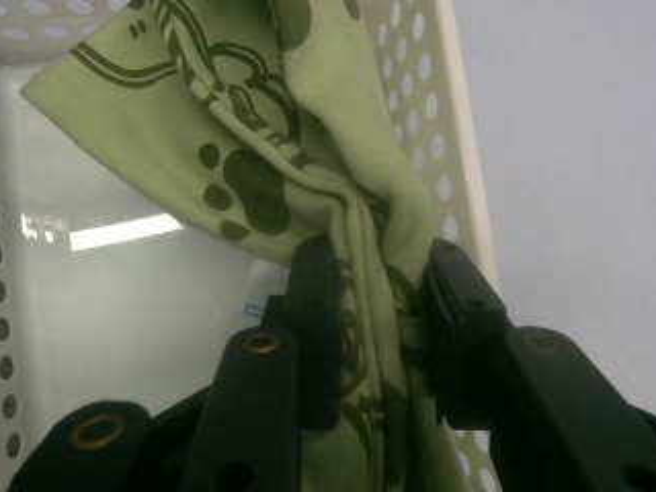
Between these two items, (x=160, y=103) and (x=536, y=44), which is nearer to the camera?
(x=160, y=103)

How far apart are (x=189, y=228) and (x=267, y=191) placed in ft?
0.312

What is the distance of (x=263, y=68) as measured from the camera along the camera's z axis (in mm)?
115

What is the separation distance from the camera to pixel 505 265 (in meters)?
0.221

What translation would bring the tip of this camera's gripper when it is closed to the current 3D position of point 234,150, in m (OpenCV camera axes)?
(-0.034, -0.032, 0.000)

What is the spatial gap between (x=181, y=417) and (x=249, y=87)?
8.1cm

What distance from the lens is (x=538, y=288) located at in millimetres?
224

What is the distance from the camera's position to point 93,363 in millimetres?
187

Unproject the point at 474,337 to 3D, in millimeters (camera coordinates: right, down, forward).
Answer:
(25, 16, 76)

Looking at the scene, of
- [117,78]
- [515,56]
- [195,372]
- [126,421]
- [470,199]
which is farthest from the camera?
[515,56]

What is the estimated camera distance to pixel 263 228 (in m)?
0.115

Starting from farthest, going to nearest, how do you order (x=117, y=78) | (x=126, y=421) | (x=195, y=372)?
(x=195, y=372) → (x=117, y=78) → (x=126, y=421)

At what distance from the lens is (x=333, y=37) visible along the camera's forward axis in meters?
0.093

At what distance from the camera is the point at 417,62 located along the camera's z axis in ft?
0.518

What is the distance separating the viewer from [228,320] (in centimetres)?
19.7

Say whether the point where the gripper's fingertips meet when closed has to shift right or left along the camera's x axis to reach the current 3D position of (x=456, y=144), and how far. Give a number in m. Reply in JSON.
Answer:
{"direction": "right", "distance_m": 0.030}

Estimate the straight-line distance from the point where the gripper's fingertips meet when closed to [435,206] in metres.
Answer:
0.057

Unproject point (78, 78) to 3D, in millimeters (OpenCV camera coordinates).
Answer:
(-58, -39, 104)

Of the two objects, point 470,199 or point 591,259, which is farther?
point 591,259

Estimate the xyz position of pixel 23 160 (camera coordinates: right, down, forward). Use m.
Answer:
(-0.127, -0.035, 0.185)

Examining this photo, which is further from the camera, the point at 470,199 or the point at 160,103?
the point at 470,199

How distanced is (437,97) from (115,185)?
13.7 centimetres

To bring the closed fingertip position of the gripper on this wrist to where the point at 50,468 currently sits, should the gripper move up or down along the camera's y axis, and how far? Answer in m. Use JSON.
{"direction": "down", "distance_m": 0.019}

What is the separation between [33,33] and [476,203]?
0.177 m

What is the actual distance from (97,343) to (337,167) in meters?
0.144

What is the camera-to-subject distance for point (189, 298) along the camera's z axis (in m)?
0.195
